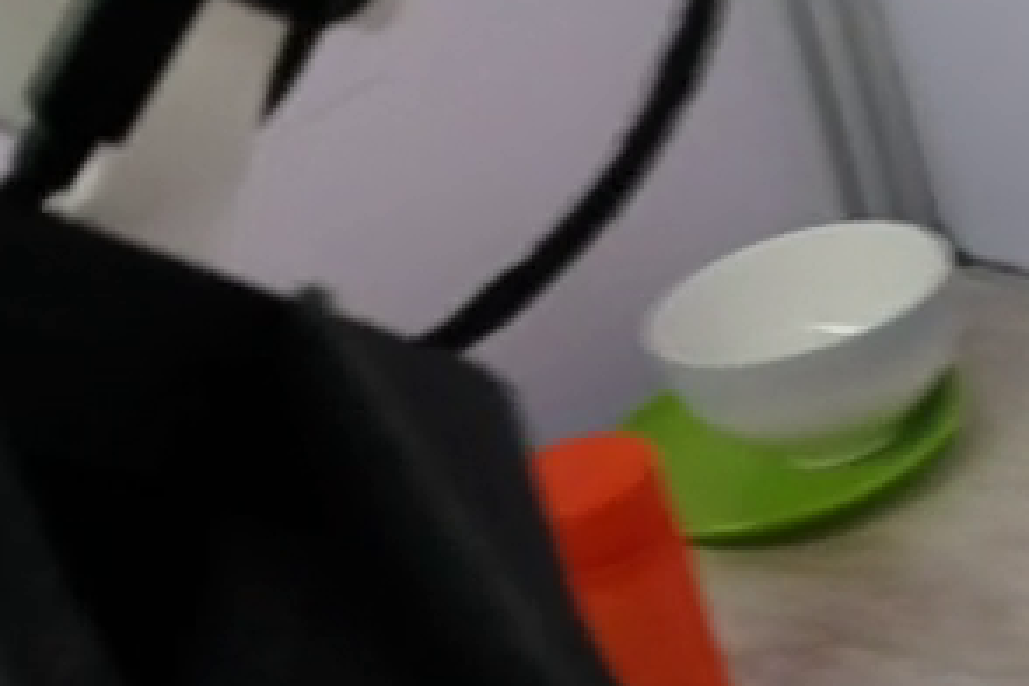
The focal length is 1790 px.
Left/right direction to push the white bowl near 866,288 to the orange bottle: left.
The way the orange bottle must go, vertically in the frame, to land at the white bowl near 866,288 is up.
